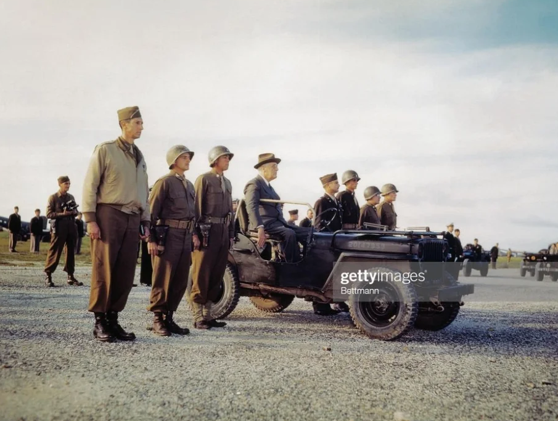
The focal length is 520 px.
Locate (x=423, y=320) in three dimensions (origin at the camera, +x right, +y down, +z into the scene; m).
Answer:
(1.88, 1.43, 6.85)

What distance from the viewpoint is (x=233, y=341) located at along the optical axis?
216 inches

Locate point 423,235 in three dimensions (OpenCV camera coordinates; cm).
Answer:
(173, 30, 632)

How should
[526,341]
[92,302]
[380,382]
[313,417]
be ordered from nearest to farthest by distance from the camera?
[313,417]
[380,382]
[92,302]
[526,341]

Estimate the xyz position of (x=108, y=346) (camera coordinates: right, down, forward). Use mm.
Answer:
(-1608, 1277, 4931)

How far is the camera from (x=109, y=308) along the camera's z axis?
209 inches

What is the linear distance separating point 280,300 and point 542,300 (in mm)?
6488

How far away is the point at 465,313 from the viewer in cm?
854

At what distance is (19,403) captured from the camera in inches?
125

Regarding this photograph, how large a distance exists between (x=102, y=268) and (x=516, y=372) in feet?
12.8

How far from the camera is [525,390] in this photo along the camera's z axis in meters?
3.95

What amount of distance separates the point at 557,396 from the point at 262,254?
13.3ft

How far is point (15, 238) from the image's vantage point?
22710mm

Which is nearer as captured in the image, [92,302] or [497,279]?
[92,302]

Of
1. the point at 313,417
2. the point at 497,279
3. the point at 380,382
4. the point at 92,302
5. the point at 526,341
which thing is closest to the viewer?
the point at 313,417

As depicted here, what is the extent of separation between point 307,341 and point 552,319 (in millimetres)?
4620

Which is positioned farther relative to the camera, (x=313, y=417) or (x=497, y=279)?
(x=497, y=279)

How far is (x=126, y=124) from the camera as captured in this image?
215 inches

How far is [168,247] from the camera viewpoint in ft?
19.3

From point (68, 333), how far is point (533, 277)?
20184 mm

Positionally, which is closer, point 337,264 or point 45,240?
point 337,264

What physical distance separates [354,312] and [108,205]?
2.97 meters

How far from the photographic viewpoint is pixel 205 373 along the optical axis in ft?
13.4
